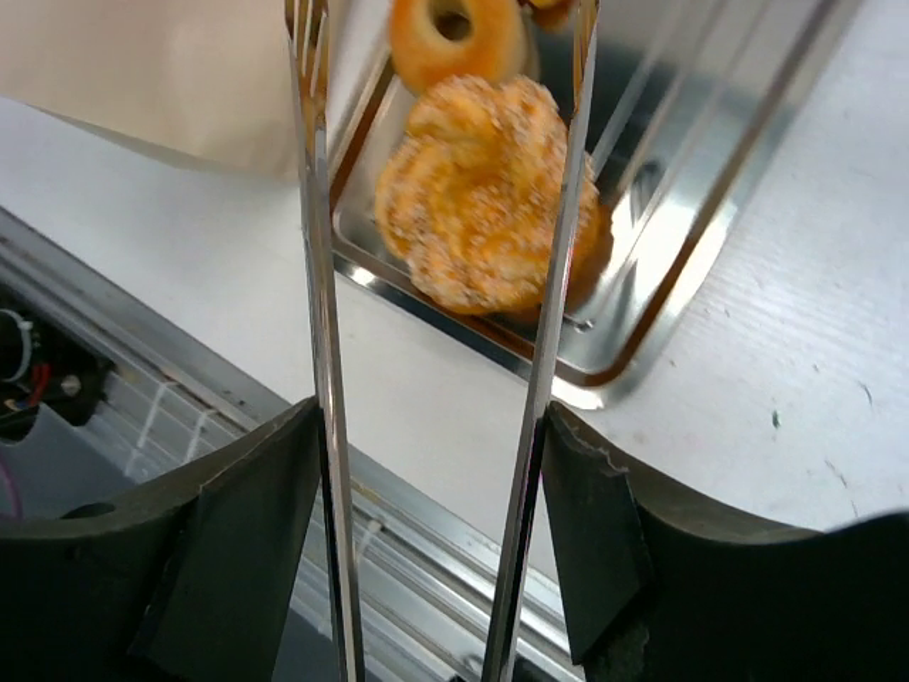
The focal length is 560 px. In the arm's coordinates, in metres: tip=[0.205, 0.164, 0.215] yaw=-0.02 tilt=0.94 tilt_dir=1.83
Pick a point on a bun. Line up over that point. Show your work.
Bun: at (441, 39)
Spot straight below the gripper: (562, 379)
Offset right in the picture ≈ -0.068 m
Offset up in the picture ≈ 0.204 m
Picture right, in the arm's axes = (cos(yaw), sin(yaw)) = (cos(-0.02), sin(-0.02)) = (1.000, -0.020)
Picture up, in the arm's axes = (-sin(yaw), cos(yaw)) = (0.020, 1.000)
Move = offset right × picture right + offset up × picture up = -0.068 × (1.000, -0.020) + 0.204 × (0.020, 1.000) = (-0.064, 0.205) m
New position = tip + move = (0.205, 0.164) + (-0.064, 0.205) = (0.141, 0.369) m
Distance to move = √((-0.064)² + 0.205²) = 0.215 m
Already lined up (within 0.02 m)? 0.215 ≥ 0.02, so no
